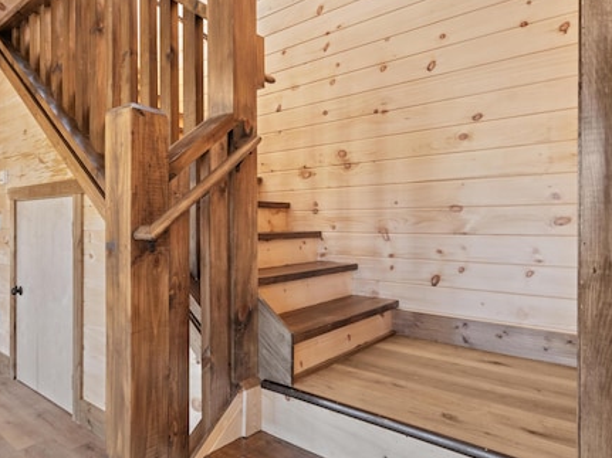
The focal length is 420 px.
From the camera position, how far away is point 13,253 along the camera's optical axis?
308 centimetres

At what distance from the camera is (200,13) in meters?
1.81

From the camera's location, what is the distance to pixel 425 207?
7.56 feet

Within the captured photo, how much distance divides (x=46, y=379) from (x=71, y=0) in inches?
97.6

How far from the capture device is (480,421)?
136 cm

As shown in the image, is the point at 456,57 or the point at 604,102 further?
the point at 456,57

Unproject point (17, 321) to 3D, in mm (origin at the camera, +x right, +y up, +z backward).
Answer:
(-2277, -730, -3039)

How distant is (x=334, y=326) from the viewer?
6.01ft

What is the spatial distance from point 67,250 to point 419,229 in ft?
7.28

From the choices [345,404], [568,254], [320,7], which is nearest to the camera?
[345,404]

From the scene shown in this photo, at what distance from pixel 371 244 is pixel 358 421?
1.26 m

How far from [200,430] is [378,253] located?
1.41 metres

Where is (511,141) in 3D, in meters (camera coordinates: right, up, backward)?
(0.94, 0.40, -2.06)

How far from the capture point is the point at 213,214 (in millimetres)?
1532

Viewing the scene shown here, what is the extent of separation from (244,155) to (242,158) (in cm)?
2

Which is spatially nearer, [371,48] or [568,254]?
[568,254]

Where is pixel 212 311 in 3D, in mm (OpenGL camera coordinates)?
(-355, -309, -1521)

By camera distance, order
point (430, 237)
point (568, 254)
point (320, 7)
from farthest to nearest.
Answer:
point (320, 7), point (430, 237), point (568, 254)

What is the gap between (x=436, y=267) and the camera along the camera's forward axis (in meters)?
2.27

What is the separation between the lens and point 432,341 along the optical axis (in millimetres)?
2248

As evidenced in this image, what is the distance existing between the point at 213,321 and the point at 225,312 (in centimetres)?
6

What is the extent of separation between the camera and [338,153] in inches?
104

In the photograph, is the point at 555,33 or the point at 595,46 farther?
the point at 555,33
